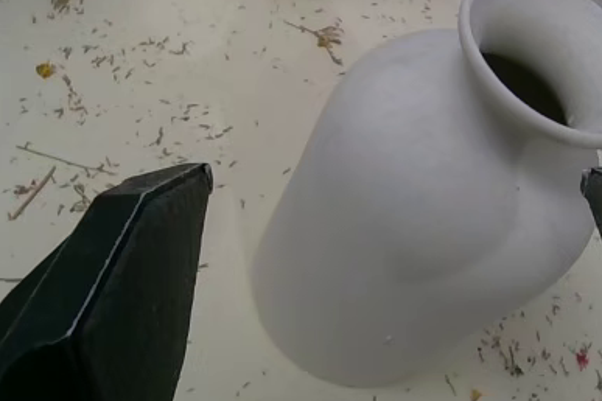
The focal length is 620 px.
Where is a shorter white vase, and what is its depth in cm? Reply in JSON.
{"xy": [442, 201], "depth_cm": 12.7}
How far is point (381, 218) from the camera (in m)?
0.14
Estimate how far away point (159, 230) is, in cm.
8.1
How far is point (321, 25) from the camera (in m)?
0.30
